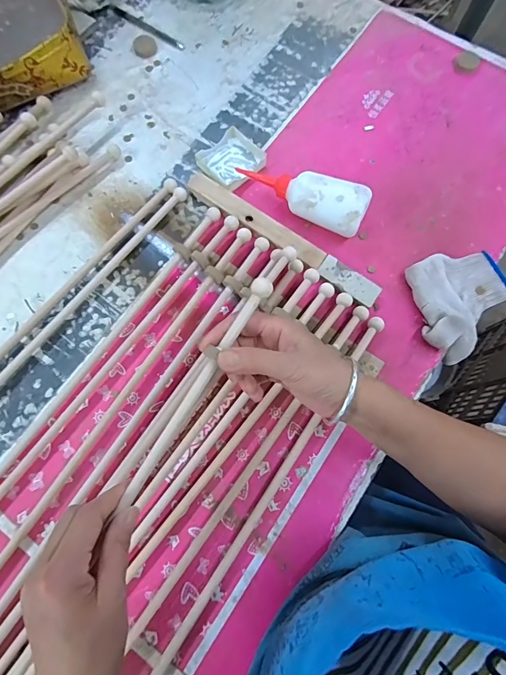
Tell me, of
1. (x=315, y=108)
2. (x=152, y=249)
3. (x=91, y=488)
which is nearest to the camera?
(x=91, y=488)

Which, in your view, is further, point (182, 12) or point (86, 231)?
point (182, 12)

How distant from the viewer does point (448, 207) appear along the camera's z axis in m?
0.506

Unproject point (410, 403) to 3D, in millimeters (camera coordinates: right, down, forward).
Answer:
(140, 58, 326)

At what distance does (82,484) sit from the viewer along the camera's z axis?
0.411m

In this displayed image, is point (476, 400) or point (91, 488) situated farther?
point (476, 400)

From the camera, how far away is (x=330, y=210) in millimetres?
455

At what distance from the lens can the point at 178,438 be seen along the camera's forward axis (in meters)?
0.427

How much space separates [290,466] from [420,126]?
1.694ft

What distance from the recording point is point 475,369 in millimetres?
952

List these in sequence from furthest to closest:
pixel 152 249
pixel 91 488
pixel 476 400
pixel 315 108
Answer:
pixel 476 400, pixel 315 108, pixel 152 249, pixel 91 488

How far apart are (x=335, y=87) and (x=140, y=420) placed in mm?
560

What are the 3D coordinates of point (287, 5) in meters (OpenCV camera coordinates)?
(0.057, -0.546, 0.604)

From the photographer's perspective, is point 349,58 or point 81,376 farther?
point 349,58

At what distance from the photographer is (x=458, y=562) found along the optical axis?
27.2 cm

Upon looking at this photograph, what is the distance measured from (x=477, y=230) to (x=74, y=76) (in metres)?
0.611

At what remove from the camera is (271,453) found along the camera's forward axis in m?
0.422

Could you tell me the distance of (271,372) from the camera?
0.308 m

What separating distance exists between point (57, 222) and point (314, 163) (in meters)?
0.367

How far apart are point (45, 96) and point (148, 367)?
0.432 metres

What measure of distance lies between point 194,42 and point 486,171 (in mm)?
489

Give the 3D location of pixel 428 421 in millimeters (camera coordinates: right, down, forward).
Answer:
(155, 74, 326)

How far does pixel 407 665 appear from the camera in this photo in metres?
0.231
